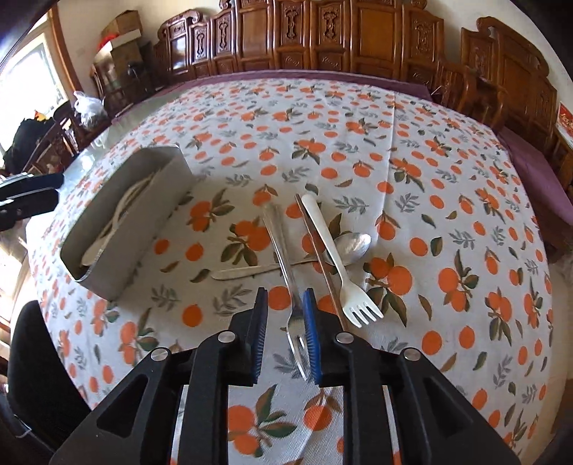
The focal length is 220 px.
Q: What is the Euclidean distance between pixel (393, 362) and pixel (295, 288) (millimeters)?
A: 122
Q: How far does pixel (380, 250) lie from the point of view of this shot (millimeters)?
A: 194
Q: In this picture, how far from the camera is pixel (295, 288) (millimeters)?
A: 183
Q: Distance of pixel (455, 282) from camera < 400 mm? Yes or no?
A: Yes.
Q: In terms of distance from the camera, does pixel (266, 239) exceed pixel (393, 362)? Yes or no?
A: Yes.
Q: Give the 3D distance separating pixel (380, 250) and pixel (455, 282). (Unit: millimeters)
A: 87
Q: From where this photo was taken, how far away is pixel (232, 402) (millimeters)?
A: 134
